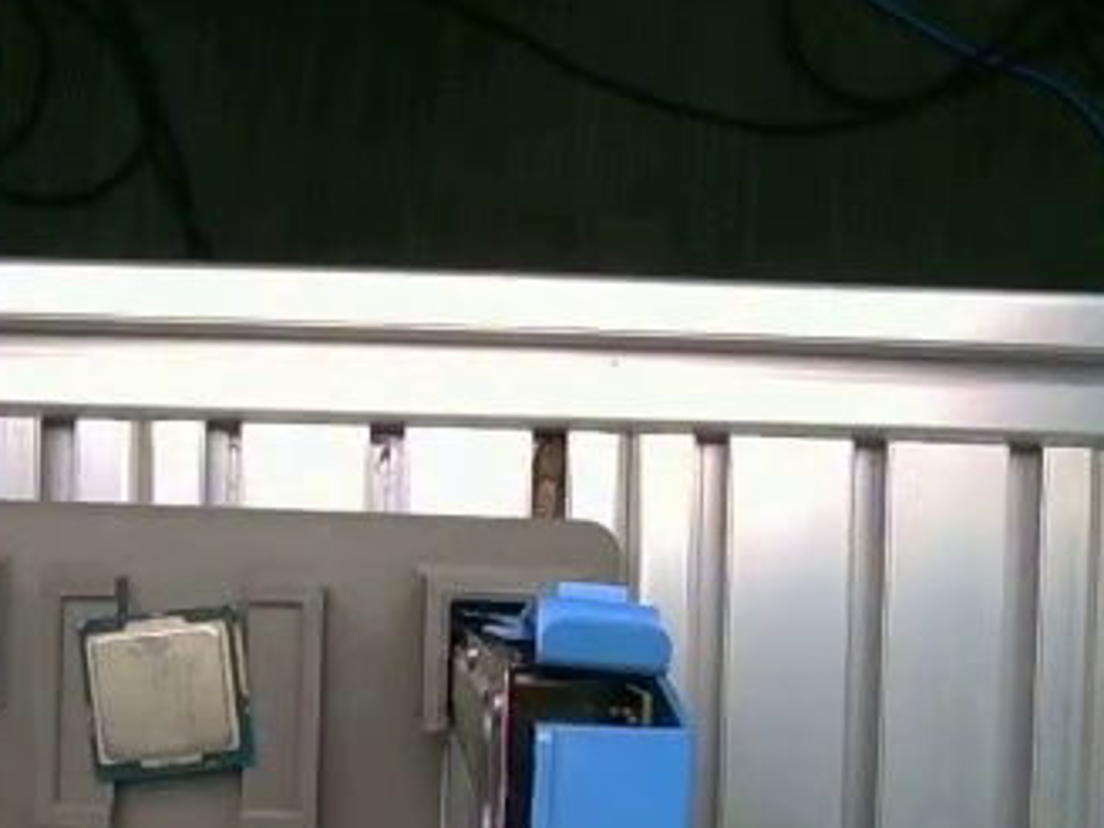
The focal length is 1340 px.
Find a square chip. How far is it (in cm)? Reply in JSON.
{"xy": [166, 674], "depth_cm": 30.5}
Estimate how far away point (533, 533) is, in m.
0.32
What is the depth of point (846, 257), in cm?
116.2
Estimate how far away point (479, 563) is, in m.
0.32
